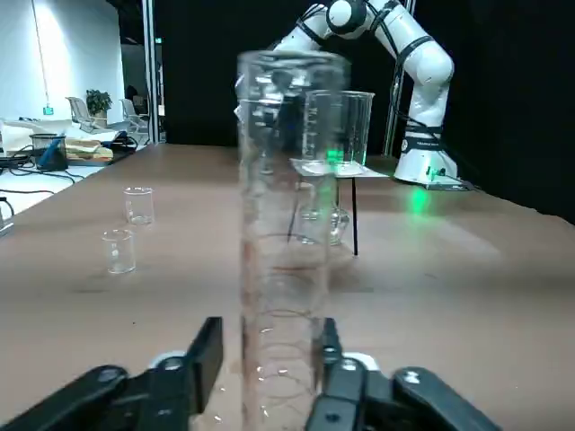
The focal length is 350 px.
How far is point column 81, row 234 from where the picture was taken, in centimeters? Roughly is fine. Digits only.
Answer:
57
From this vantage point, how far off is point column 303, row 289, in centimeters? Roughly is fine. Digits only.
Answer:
12
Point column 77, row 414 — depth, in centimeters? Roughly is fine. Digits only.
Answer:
9
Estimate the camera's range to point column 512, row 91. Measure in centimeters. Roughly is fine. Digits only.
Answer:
100
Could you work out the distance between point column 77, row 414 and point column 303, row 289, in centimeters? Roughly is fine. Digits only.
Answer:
7
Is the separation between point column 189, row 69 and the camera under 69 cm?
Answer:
nope
